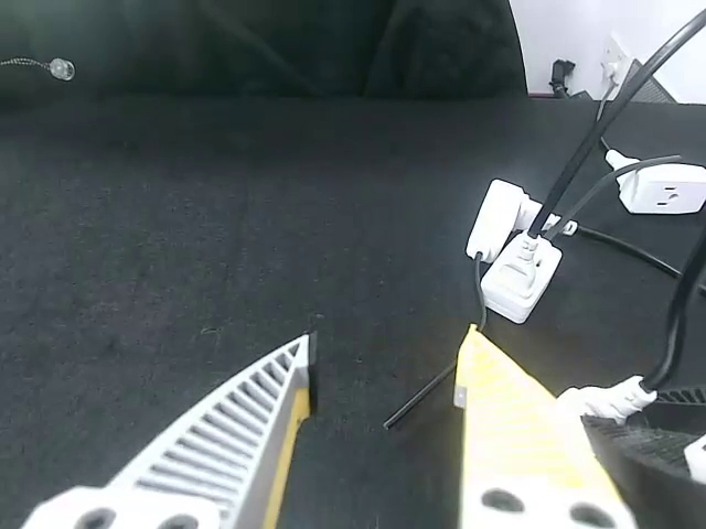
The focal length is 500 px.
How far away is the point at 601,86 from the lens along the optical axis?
124.4 cm

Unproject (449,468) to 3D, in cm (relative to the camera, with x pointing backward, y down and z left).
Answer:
(-22.1, 9.3, -4.8)

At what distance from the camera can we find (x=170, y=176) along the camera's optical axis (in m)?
0.356

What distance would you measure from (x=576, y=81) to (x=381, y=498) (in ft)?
4.584

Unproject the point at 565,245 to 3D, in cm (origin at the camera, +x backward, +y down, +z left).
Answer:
(-31.6, -0.8, -14.1)

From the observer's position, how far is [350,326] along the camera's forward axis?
271 millimetres

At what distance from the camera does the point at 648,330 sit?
0.274 m

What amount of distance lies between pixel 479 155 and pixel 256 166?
167mm

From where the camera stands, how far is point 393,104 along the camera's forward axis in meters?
0.433

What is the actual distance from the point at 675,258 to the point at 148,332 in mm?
314

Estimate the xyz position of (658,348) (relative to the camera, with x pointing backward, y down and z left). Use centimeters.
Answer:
(-26.6, 4.8, -16.8)

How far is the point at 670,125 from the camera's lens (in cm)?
41.2

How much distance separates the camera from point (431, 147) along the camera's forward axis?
1.272 feet

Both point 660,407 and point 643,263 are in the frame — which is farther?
point 643,263

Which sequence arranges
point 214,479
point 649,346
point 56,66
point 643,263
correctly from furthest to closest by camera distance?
point 56,66, point 643,263, point 649,346, point 214,479

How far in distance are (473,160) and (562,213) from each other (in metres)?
0.076

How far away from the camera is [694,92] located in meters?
0.972

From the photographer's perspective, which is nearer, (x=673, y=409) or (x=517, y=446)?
(x=517, y=446)

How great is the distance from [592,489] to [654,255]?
28.7 centimetres

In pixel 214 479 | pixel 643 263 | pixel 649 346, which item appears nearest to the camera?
pixel 214 479

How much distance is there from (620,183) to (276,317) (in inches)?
9.91

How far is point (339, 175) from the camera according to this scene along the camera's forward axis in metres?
0.362

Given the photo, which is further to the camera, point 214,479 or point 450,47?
point 450,47
